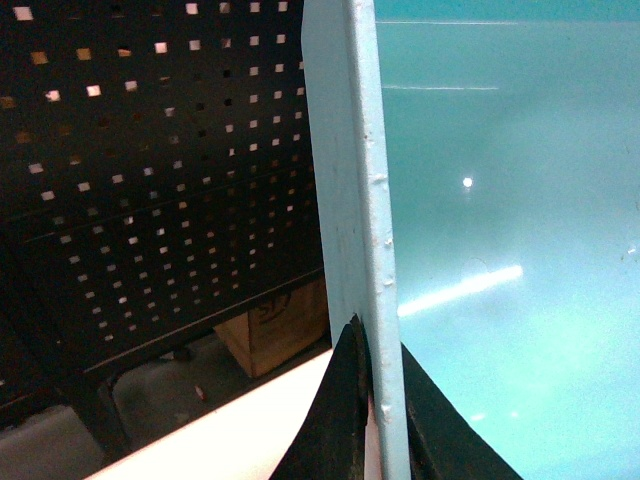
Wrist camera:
### Distance of the glossy floor near (510,251) from the lens?
About 7.4 inches.

### What's the camera-distance offset of the spot at (549,43) beyond the spot at (308,430)?
About 4.6 inches.

### Find the distance between the spot at (572,302) and the camera.
About 7.6 inches.

### Could you tell me how far apart the spot at (444,190) and the glossy floor near (510,251) really are?
About 1.8 inches.

### Depth to the spot at (514,95), please.
About 7.2 inches.

### From where this photo was taken, how far away is the spot at (81,22)?
About 16.4 inches.

